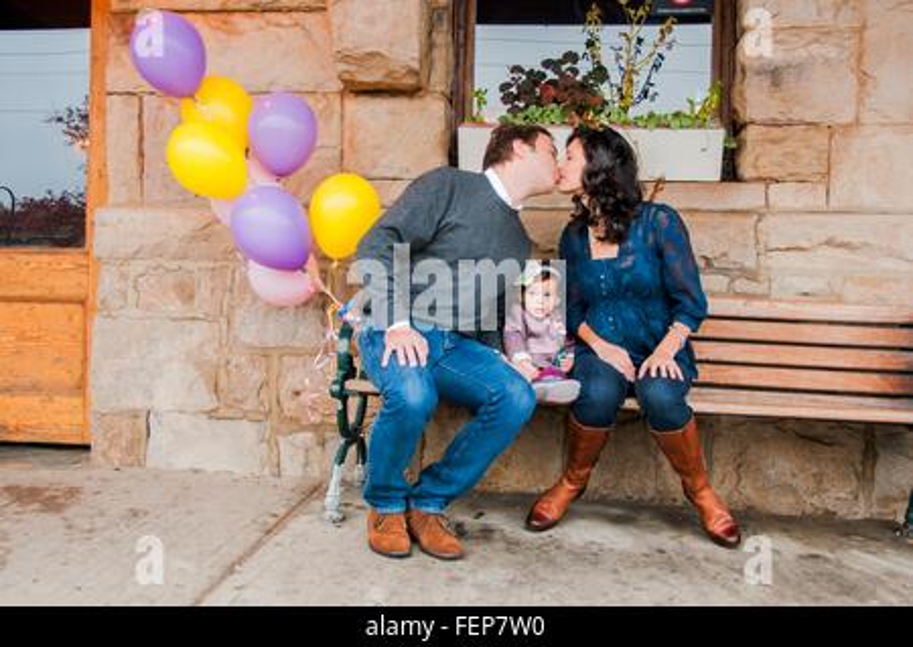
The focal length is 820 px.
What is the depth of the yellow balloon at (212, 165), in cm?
281.2
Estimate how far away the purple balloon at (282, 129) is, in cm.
287.3
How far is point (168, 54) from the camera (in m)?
2.807
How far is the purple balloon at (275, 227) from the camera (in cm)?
279.5
